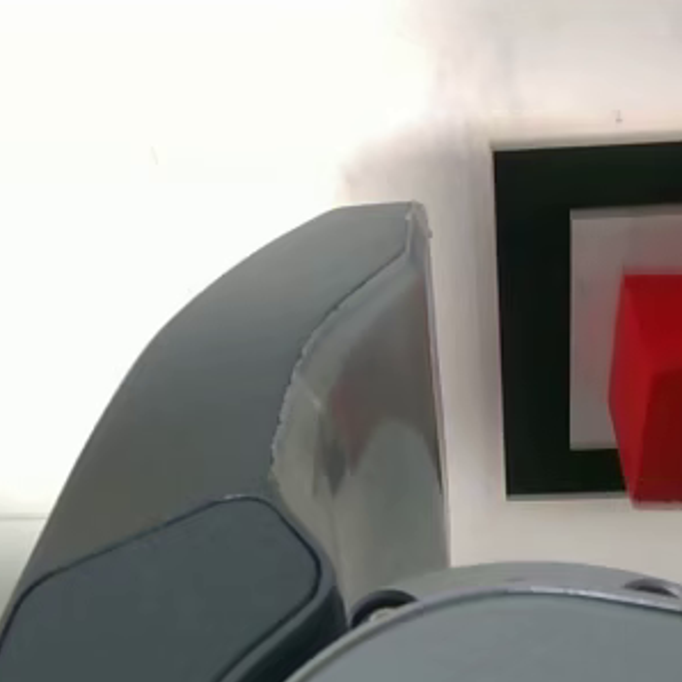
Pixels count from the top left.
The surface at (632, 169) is 0.0 centimeters above the table.
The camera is 19.4 centimeters above the table.
